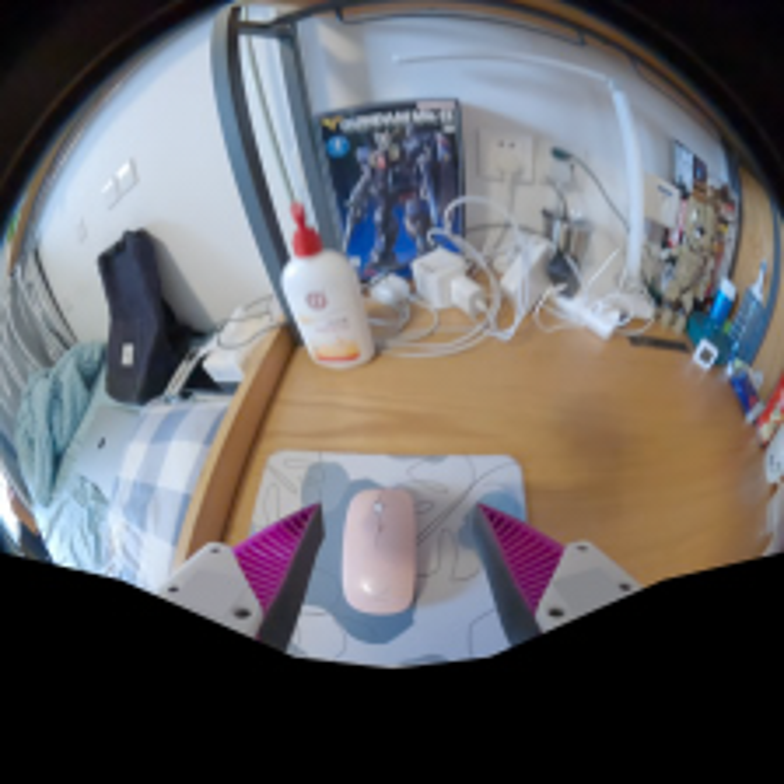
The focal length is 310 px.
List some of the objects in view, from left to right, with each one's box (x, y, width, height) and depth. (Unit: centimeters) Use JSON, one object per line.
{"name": "mouse pad", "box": [252, 452, 273, 213], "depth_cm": 19.5}
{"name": "white lotion bottle", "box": [280, 203, 94, 165], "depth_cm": 28.7}
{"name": "Gundam model box", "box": [315, 98, 151, 182], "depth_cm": 33.7}
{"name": "pink computer mouse", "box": [343, 490, 73, 126], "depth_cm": 21.2}
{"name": "white power adapter", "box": [413, 248, 53, 60], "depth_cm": 40.1}
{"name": "white power adapter", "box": [452, 276, 34, 42], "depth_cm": 38.9}
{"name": "white wall socket", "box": [480, 130, 56, 52], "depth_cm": 34.1}
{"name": "white power adapter", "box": [500, 234, 56, 81], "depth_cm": 34.0}
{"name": "white power strip", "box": [553, 298, 70, 42], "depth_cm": 33.9}

